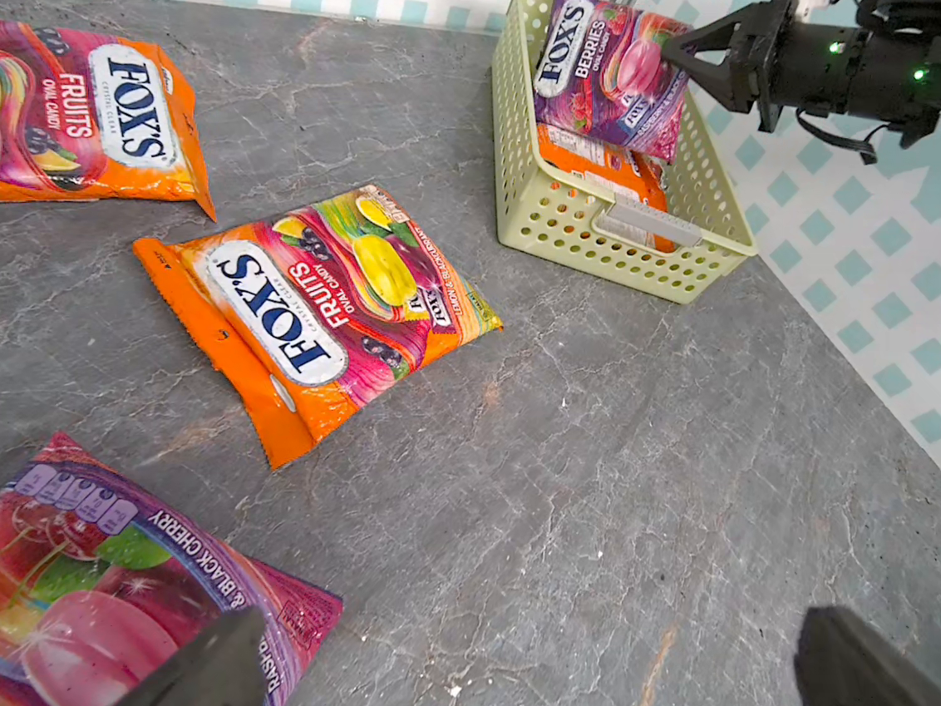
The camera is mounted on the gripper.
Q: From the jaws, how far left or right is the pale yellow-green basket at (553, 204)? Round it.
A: That's 2 centimetres right.
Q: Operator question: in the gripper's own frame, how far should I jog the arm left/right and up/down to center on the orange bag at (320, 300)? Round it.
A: Move 12 centimetres left and 4 centimetres down.
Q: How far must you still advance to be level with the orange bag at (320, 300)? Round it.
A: Something like 23 centimetres.
